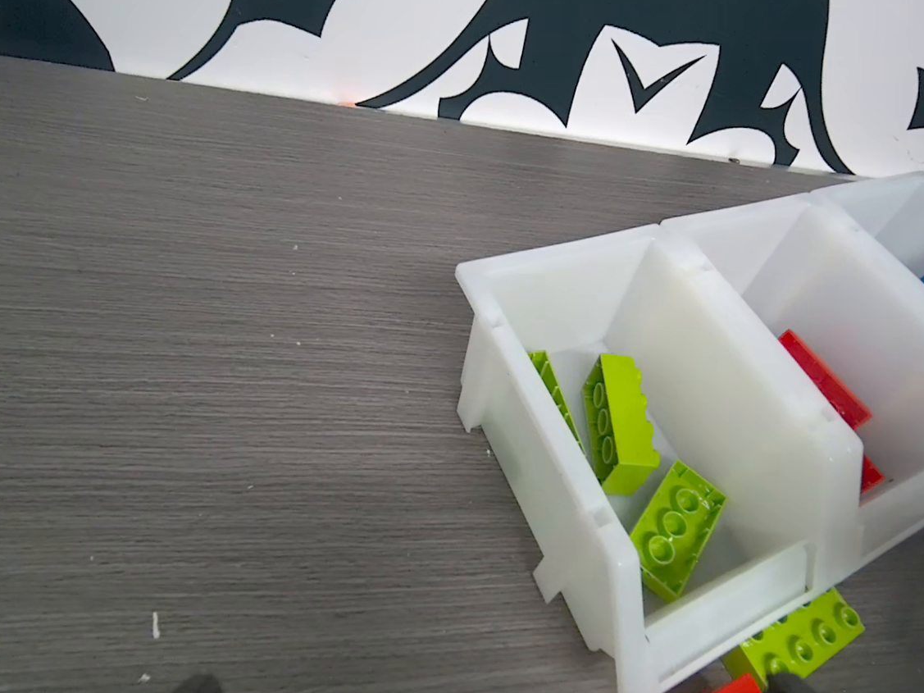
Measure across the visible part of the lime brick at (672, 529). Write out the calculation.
True size ≈ 3.3 cm
Opposite edges: (642, 515), (705, 546)
Size in the image = √((705 - 642)² + (546 - 515)²) = 70 px
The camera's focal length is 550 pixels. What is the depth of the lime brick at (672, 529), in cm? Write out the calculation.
Distance from the camera = focal length · true size / size in the image = 550 · 3.3 / 70 = 25.9 cm
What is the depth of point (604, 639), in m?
0.220
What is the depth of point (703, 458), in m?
0.294
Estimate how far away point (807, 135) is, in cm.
54.6
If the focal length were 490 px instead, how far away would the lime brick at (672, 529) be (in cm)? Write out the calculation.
Distance from the camera = focal length · true size / size in the image = 490 · 3.3 / 70 = 23.1 cm
